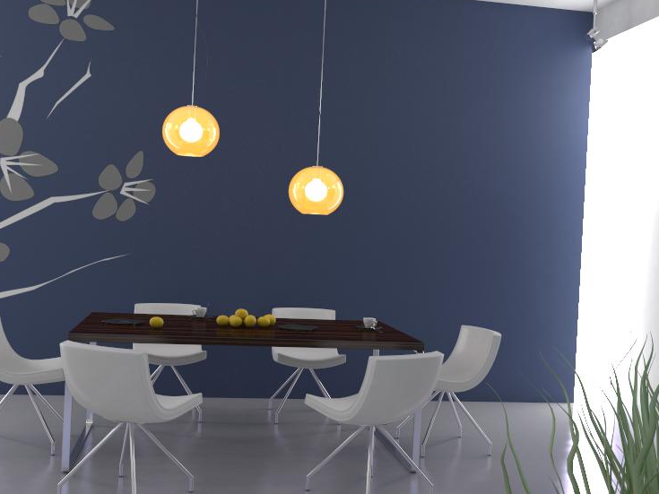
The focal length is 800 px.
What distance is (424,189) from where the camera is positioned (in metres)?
6.87

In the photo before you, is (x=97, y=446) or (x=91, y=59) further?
(x=91, y=59)

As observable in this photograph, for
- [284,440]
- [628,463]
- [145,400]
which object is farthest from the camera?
[284,440]

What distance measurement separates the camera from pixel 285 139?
21.8 ft

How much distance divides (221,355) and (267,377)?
0.43 meters

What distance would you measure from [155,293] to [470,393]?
2849mm

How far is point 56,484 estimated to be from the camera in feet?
13.8

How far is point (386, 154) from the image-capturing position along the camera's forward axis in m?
6.81

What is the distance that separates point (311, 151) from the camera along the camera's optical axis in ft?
22.0

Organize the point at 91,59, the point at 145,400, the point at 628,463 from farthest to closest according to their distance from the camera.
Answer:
1. the point at 91,59
2. the point at 145,400
3. the point at 628,463

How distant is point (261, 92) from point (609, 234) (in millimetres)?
3394

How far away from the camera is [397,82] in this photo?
6.81 m

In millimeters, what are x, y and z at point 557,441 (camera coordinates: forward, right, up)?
(5716, 1631, -1393)

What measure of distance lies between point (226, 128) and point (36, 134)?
1506 millimetres

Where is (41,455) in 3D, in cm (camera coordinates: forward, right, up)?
(471, -171, -124)

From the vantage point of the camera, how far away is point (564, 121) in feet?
23.3

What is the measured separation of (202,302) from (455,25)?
3219 mm

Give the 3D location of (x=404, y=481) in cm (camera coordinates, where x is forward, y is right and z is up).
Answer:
(459, 43, -135)

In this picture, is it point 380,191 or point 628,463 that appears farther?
point 380,191

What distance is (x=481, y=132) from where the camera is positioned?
22.8 feet

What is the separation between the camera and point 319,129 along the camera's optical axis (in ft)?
22.0

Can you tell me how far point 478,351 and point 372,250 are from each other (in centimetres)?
164

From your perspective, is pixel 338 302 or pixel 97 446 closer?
pixel 97 446
